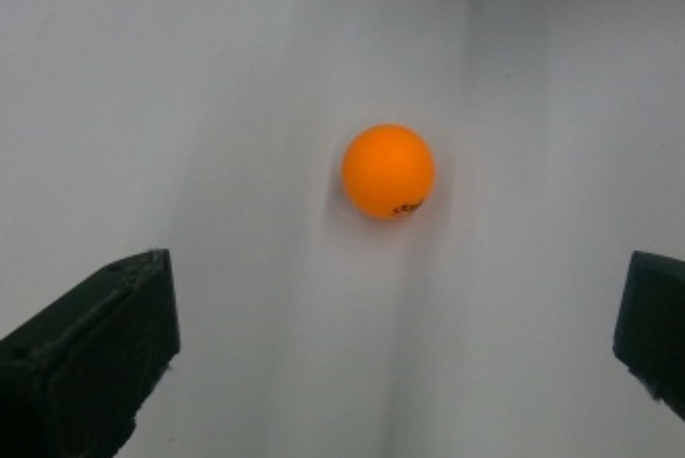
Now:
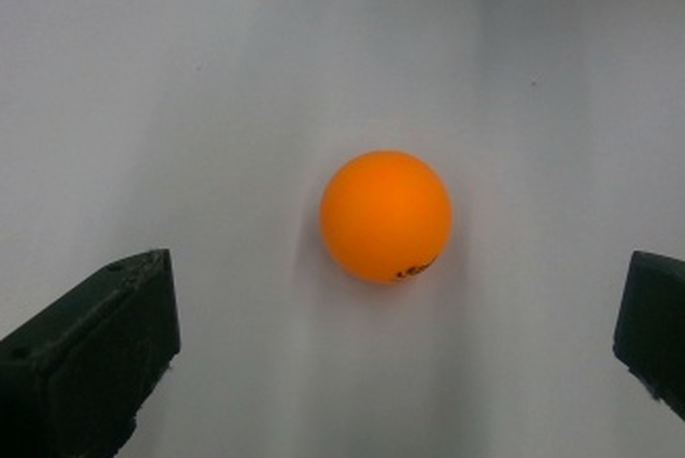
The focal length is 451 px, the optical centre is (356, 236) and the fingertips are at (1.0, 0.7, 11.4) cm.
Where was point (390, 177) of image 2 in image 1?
[391, 142]
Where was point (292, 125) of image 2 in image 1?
[320, 109]
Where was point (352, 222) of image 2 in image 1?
[363, 173]
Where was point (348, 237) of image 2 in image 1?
[360, 183]
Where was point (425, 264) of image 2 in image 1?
[414, 204]
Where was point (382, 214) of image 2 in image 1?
[383, 167]
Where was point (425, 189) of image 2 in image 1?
[416, 151]
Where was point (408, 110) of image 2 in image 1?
[409, 96]
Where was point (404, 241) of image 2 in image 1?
[400, 187]
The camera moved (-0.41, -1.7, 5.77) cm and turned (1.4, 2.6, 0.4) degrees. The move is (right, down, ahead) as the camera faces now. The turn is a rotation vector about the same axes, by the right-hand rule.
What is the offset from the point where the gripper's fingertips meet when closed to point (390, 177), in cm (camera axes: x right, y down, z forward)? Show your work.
Same point in image 1: (391, 142)
Lens distortion: small
Corrected for the turn = (391, 142) rotated by (-1.4, -2.6, -0.4) degrees = (370, 153)
Shift in y = 153 - 177 = -24 px
Pixels from centre = 153 - 236 = -83 px
Depth = (focal length · move down - pixels from centre · move ahead) / shift = (451 · (-1.7) - (-83) · 5.77) / (-24) = (-766.7 - (-478.91)) / (-24) = -287.79 / (-24) = 12.0 cm
Right of the camera = (x - centre x) · depth / focal length = (390 - 356) · 12.0 / 451 = 0.9 cm
Down from the camera = (y - centre y) · depth / focal length = (177 - 236) · 12.0 / 451 = -1.6 cm
Offset = (right, down, depth) - fingertips = (0.9, -1.6, 12.0) - (1.0, 0.7, 11.4) = (-0.1, -2.3, 0.6) cm
If I closed now, would that point be between the fingertips? no
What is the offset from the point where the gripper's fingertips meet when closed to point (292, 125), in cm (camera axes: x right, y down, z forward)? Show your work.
Same point in image 1: (320, 109)
Lens distortion: small
Corrected for the turn = (320, 109) rotated by (-1.4, -2.6, -0.4) degrees = (299, 121)
Shift in x = 299 - 292 = 7 px, too small to triangulate
Depth by eye ≈ 17.9 cm
Right of the camera = (x - centre x) · depth / focal length = (292 - 356) · 17.9 / 451 = -2.5 cm
Down from the camera = (y - centre y) · depth / focal length = (125 - 236) · 17.9 / 451 = -4.4 cm
Offset = (right, down, depth) - fingertips = (-2.5, -4.4, 17.9) - (1.0, 0.7, 11.4) = (-3.5, -5.1, 6.5) cm
If I closed now, would that point be between the fingertips? no
